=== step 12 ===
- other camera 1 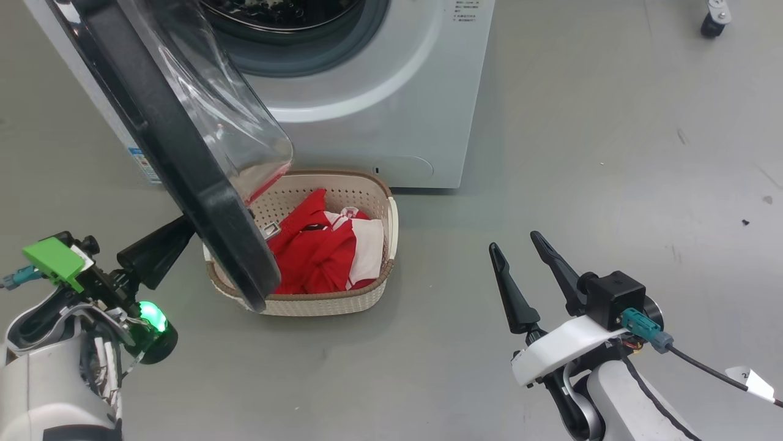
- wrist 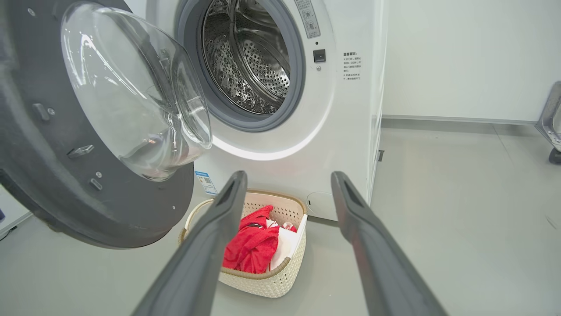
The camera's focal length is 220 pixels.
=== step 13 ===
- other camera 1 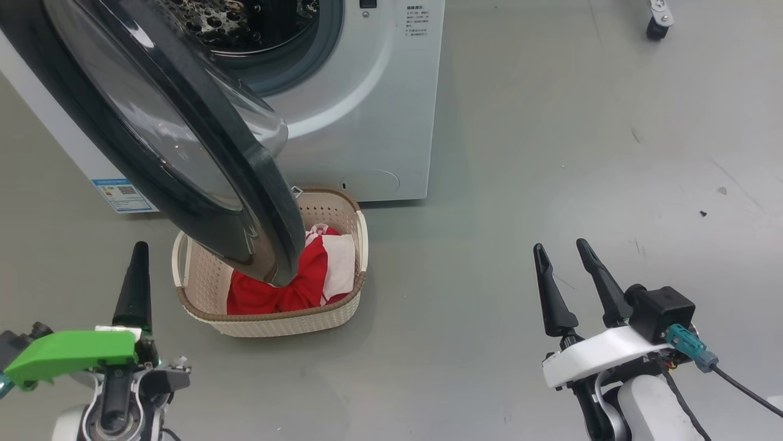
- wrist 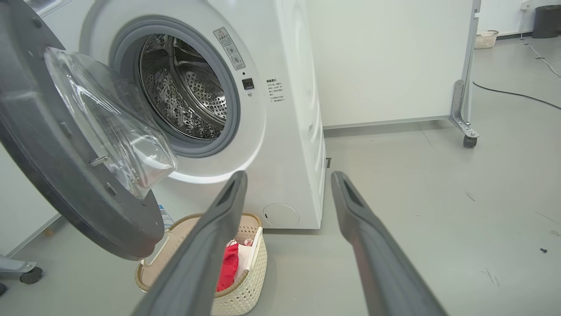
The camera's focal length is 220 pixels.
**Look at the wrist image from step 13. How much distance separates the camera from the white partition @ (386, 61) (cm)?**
Looks like 89.3cm.

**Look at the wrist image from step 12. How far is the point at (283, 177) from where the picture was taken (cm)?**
61.6cm, roughly.

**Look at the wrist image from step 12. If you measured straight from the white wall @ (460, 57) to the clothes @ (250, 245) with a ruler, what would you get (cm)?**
Roughly 99.6cm in a straight line.

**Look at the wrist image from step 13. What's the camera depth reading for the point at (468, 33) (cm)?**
Looks like 77.9cm.

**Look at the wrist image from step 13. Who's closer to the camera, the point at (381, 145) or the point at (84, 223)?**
The point at (84, 223) is nearer.

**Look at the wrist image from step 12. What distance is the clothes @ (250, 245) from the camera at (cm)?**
Depth: 53.2cm.

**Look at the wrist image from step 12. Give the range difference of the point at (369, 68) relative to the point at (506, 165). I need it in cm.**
-34.1cm, approximately.

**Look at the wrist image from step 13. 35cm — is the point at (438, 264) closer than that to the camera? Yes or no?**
no

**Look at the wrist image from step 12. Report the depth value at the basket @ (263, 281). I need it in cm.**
Maybe 45.2cm.

